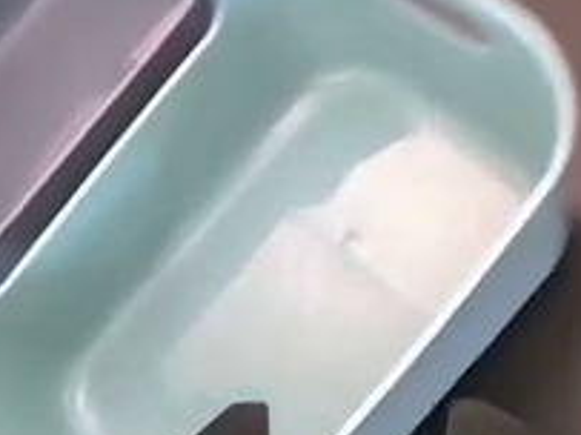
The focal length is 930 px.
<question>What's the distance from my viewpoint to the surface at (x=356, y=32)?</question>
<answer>approx. 32 cm</answer>
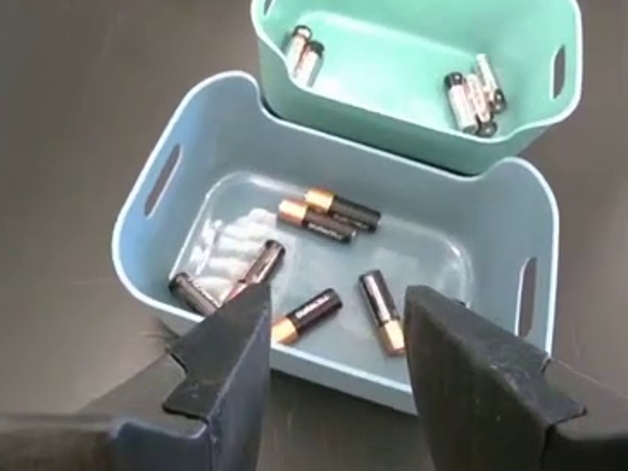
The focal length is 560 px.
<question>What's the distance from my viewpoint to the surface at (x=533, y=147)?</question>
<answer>approx. 41 cm</answer>
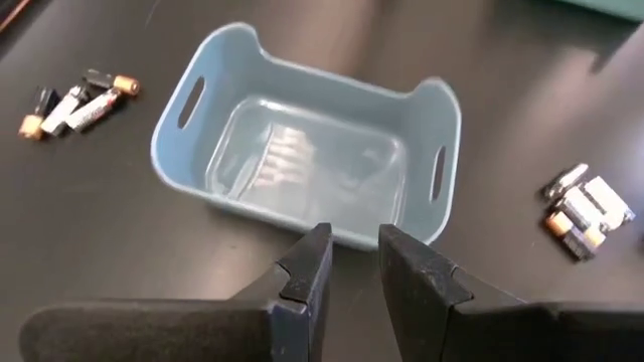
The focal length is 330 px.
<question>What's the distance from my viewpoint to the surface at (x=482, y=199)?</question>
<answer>approx. 32 cm</answer>
